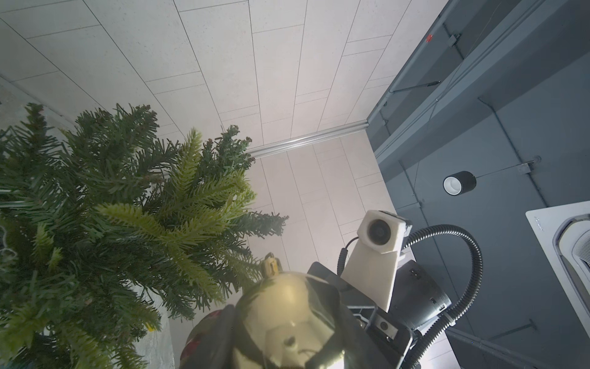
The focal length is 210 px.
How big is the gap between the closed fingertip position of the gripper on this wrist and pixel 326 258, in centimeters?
77.7

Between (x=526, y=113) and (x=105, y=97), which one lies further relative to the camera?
(x=526, y=113)

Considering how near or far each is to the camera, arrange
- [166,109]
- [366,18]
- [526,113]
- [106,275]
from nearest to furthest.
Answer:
[106,275] < [366,18] < [166,109] < [526,113]

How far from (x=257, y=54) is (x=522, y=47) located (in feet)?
8.432

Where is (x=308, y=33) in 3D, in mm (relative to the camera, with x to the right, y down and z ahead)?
(51, -363, 495)

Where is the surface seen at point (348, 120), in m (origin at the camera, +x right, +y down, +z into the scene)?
(0.277, -0.309, 0.929)

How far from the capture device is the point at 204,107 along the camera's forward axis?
1.978 feet

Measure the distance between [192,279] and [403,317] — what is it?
0.766 ft

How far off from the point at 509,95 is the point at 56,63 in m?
3.398

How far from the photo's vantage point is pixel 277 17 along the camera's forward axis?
442mm

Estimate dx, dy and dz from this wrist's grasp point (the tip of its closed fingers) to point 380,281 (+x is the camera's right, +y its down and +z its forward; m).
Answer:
(0.094, 0.032, 0.111)

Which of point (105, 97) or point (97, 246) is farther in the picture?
point (105, 97)

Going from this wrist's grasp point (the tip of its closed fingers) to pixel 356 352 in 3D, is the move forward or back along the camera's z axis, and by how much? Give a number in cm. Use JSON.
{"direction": "back", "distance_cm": 2.7}

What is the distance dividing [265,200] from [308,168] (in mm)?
234

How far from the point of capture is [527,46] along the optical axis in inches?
68.94

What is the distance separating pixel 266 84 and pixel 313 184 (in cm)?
44.0

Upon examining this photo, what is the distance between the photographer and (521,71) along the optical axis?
203.8 centimetres

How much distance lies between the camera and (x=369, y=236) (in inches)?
8.78

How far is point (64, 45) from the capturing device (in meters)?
0.364

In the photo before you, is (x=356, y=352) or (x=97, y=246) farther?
(x=97, y=246)

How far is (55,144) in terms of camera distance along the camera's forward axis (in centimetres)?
17.4

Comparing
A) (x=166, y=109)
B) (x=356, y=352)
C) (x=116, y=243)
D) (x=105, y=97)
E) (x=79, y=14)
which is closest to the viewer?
(x=356, y=352)

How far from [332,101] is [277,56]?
30.5 cm

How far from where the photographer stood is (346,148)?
97.6 centimetres

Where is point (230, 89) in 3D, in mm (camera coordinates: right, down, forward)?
(-158, -274, 578)

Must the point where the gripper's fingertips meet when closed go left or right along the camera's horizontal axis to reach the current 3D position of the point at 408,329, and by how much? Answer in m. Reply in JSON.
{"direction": "right", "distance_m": 0.114}

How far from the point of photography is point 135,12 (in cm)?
35.4
